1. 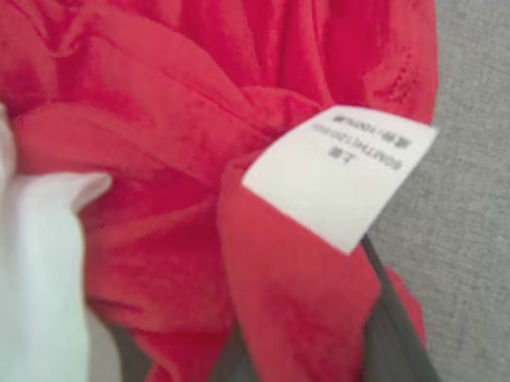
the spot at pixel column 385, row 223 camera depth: 11 cm.
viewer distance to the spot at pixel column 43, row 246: 8 cm.
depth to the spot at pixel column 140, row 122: 9 cm.
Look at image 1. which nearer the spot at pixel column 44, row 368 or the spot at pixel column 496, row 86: The spot at pixel column 44, row 368.
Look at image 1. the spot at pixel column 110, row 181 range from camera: 9 cm.
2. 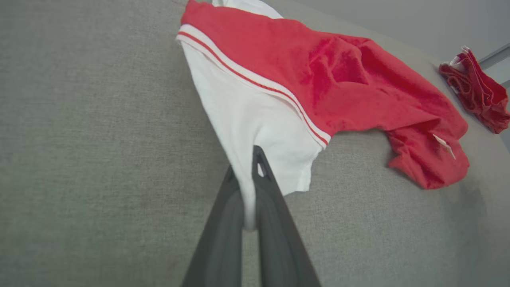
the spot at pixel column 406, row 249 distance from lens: 22 cm.
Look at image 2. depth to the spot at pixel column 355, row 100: 23 cm.
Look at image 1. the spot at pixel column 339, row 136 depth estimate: 7 cm.
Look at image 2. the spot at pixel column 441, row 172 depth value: 24 cm.
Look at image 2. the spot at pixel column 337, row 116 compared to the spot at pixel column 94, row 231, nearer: The spot at pixel column 94, row 231.
